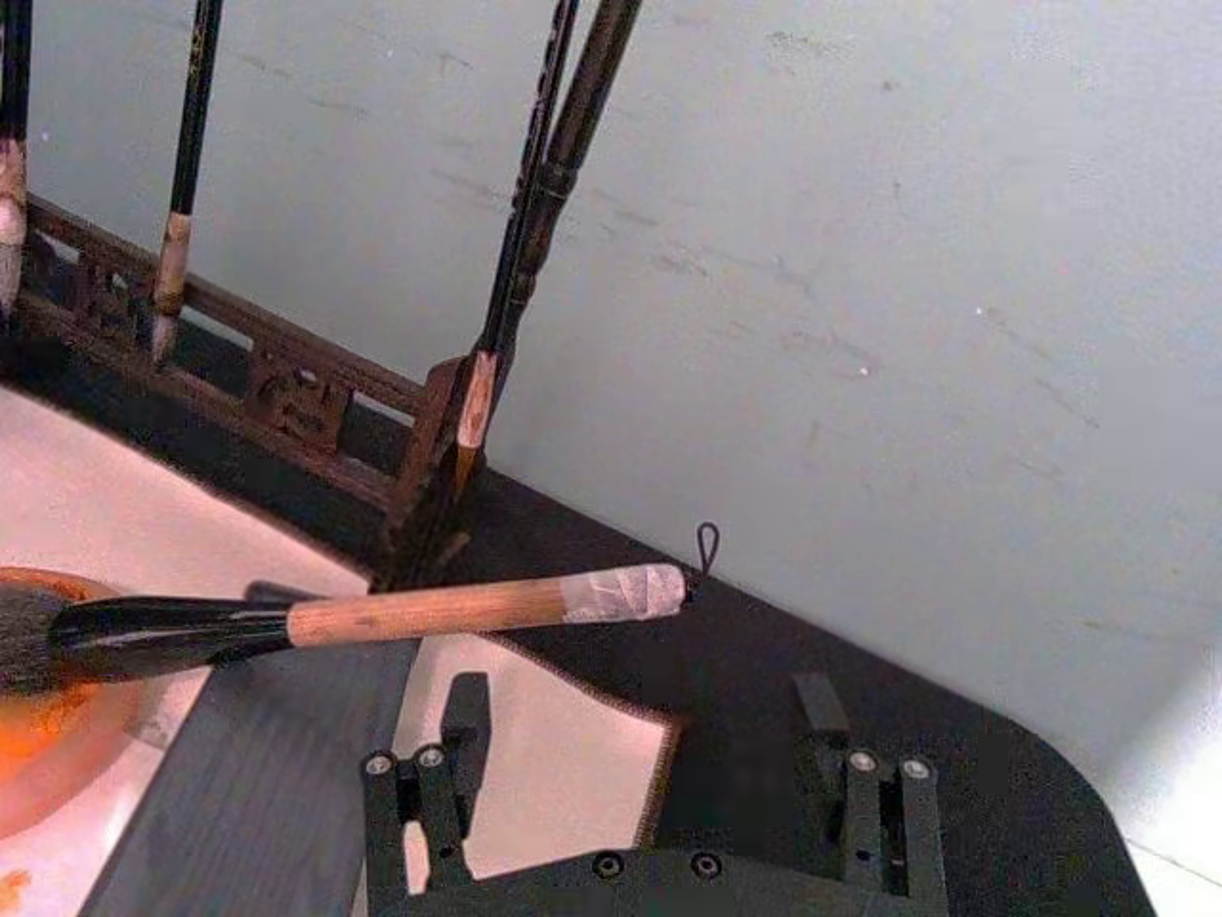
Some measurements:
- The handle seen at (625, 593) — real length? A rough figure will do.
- about 11 cm
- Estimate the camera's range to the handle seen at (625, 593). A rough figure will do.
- about 21 cm
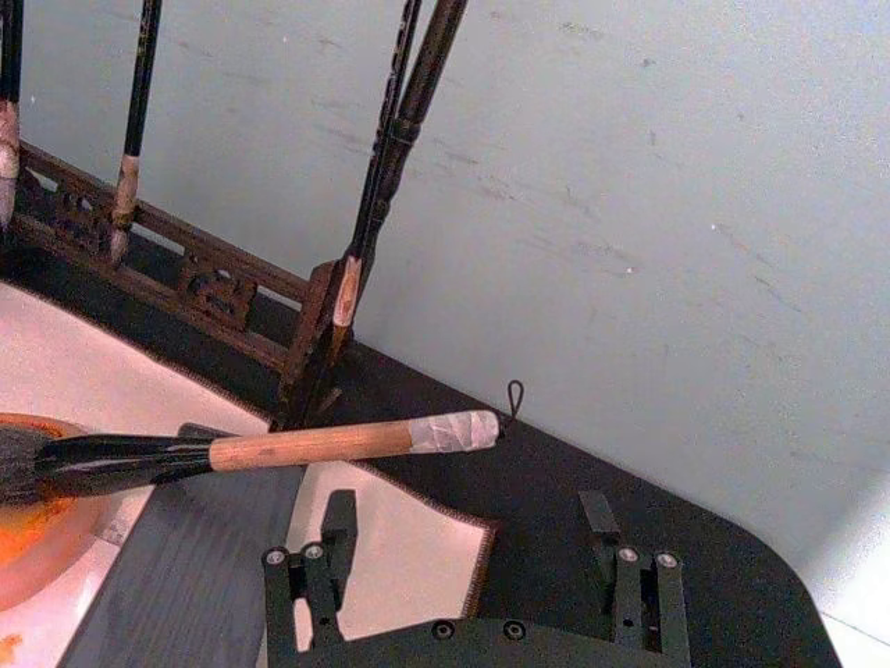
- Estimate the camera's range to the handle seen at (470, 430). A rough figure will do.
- about 21 cm
